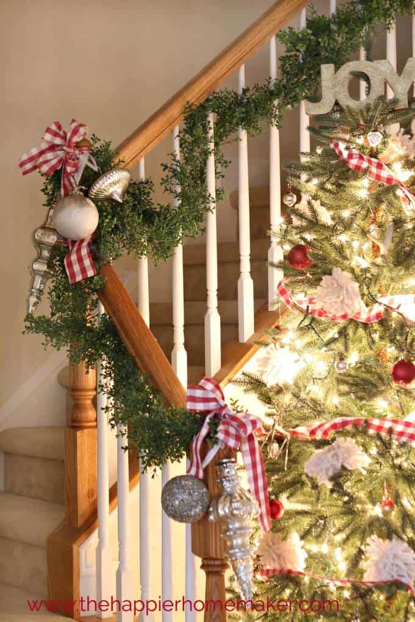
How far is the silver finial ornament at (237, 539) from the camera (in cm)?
153.6
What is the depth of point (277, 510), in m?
1.877
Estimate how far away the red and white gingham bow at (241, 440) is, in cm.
161.3
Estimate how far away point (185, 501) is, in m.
1.551
